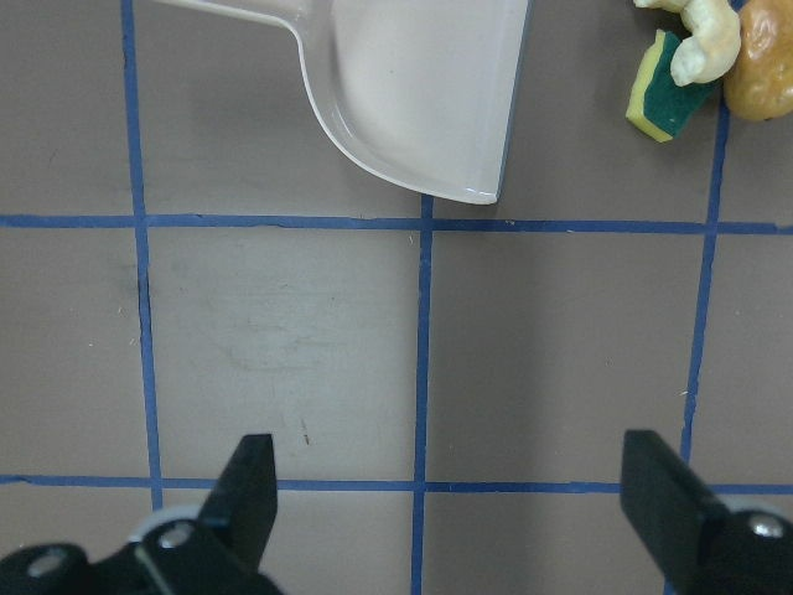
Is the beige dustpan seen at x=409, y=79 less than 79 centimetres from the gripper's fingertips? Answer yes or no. Yes.
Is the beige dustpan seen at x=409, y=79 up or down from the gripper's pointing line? Up.
